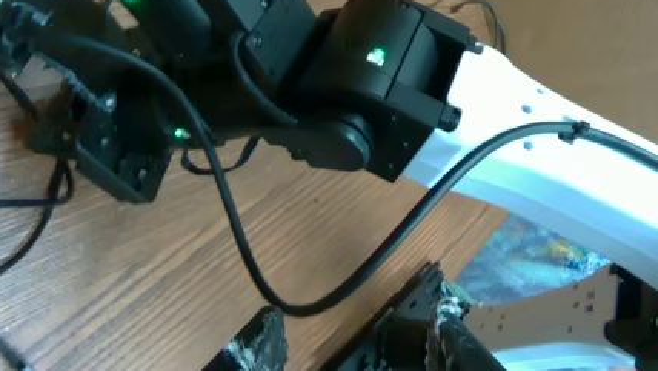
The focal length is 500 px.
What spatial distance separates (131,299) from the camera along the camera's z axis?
0.43 m

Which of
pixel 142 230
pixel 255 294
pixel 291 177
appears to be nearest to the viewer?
pixel 142 230

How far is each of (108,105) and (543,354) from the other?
34.8cm

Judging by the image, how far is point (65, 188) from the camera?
15.58 inches

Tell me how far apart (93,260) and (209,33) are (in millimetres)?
251

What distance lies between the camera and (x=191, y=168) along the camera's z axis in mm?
460

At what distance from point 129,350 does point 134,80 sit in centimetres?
24.1

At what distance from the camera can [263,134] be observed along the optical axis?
0.27 m

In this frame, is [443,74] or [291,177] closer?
[443,74]

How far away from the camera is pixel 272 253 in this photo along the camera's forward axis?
530 millimetres

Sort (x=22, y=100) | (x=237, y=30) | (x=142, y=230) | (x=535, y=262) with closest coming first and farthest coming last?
(x=237, y=30) < (x=22, y=100) < (x=142, y=230) < (x=535, y=262)

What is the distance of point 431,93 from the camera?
23.0 centimetres

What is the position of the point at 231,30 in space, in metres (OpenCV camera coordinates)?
(-0.044, -0.071, 0.228)

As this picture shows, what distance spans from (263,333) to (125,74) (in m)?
0.24

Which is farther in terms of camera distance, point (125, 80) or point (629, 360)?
point (629, 360)

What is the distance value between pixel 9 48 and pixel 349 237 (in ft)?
1.39

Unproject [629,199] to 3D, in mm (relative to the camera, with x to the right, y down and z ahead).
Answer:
(142, 7, 226)

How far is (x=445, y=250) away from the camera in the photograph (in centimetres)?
76.2

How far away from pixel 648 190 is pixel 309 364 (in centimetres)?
41.5

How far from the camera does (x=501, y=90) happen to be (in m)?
0.23

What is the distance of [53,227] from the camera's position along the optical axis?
1.275ft

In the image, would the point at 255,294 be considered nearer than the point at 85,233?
No

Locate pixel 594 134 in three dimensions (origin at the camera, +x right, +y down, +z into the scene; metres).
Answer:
(0.128, -0.024, 0.231)
